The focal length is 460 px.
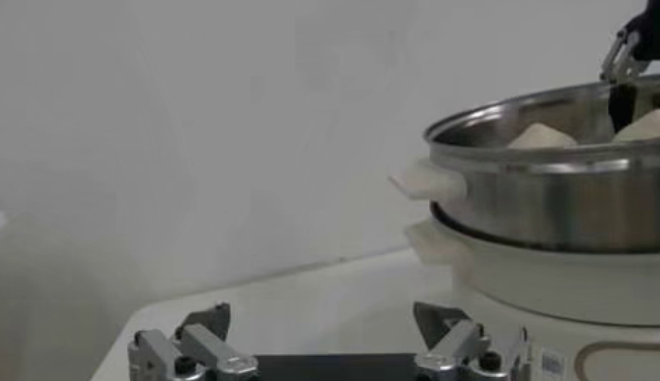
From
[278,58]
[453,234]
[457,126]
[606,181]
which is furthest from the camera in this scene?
[278,58]

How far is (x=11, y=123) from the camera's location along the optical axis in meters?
0.671

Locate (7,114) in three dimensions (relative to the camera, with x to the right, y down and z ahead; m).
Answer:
(-0.491, -0.116, 0.667)

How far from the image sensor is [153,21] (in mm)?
654

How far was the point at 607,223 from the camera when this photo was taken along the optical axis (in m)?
0.310

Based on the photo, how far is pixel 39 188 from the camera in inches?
27.47

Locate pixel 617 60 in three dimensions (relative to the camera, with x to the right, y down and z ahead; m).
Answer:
(0.280, -0.126, 0.474)

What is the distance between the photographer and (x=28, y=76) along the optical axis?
0.657 metres

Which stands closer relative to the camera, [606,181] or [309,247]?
[606,181]

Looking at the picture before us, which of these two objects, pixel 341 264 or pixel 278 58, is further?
pixel 341 264

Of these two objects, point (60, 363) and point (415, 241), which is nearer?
point (415, 241)

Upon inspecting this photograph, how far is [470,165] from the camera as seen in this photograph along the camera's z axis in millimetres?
363

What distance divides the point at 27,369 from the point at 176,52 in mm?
620

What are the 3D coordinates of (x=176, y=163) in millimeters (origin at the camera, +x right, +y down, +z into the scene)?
(-239, -42, 705)

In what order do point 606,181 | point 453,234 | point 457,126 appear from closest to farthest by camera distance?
point 606,181
point 453,234
point 457,126

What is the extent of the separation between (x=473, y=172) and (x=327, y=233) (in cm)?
40.9

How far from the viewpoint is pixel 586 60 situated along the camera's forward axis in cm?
71.0

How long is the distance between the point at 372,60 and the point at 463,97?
0.486 feet

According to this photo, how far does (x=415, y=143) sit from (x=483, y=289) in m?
0.363

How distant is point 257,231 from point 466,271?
1.343ft

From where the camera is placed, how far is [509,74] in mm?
708

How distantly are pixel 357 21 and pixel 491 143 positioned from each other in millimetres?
277

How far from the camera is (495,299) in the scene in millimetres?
390
